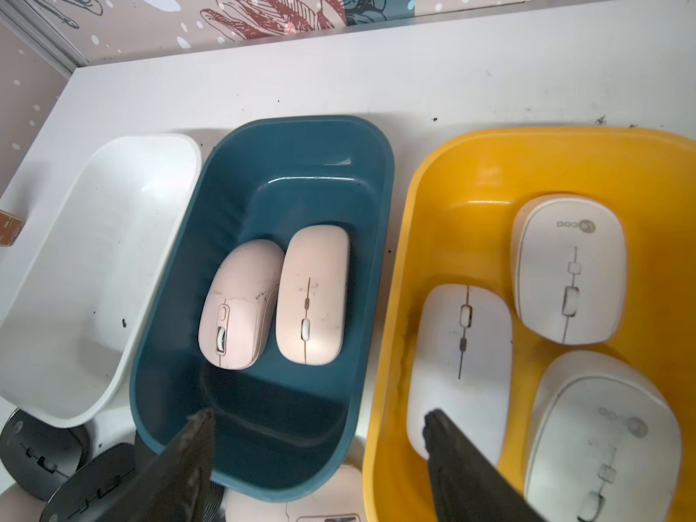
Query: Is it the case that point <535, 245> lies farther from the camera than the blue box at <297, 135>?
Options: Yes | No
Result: No
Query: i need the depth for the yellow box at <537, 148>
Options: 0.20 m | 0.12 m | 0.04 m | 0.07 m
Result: 0.20 m
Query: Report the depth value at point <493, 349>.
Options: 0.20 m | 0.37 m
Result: 0.20 m
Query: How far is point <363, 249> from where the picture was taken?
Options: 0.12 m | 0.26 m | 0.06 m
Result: 0.26 m
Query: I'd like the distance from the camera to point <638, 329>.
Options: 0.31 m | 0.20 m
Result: 0.20 m
